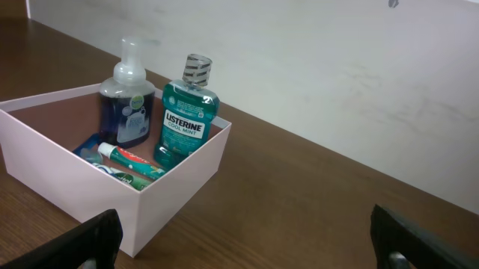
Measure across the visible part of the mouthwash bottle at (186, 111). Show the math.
Physical size: about 7.0 cm
Edges: (164, 108), (214, 116)
Size in the image = sqrt((214 - 164)^2 + (116 - 108)^2) = 51 px
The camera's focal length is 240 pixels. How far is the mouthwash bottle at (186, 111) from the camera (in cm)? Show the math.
Distance from the camera = focal length * physical size / size in the image = 240 * 7.0 / 51 = 32.9 cm
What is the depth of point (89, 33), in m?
0.774
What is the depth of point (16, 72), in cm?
49.4
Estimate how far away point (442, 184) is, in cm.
54.5
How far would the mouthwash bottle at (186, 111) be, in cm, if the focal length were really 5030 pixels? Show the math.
Distance from the camera = focal length * physical size / size in the image = 5030 * 7.0 / 51 = 690.4 cm
